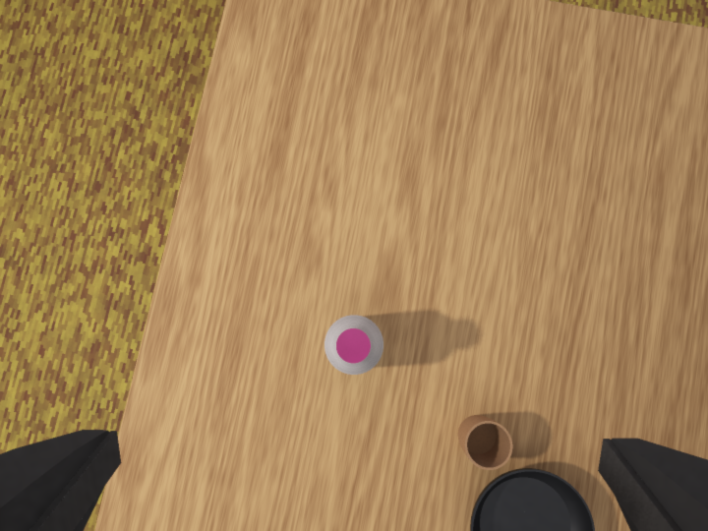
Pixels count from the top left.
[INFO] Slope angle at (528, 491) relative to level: 0°
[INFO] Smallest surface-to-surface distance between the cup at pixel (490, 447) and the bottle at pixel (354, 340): 0.110m
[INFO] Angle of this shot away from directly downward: 7°
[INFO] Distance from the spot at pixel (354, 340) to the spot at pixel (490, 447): 0.211m
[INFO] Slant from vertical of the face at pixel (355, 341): 90°
